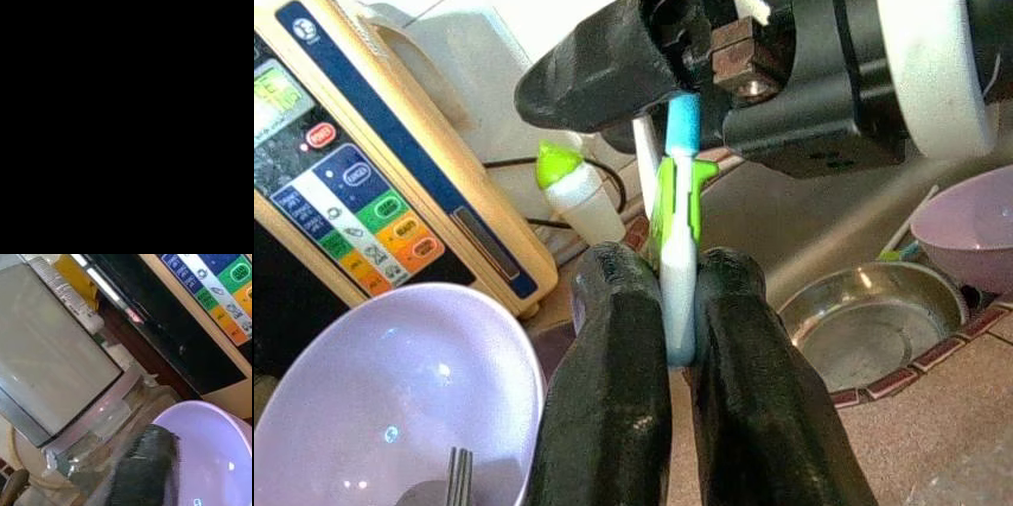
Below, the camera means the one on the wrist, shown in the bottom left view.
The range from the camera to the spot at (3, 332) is 38.3 centimeters.
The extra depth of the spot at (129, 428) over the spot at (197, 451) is 8.6 centimeters.
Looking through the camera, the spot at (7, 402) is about 39.9 centimeters away.
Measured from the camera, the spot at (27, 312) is 39.6 centimeters away.
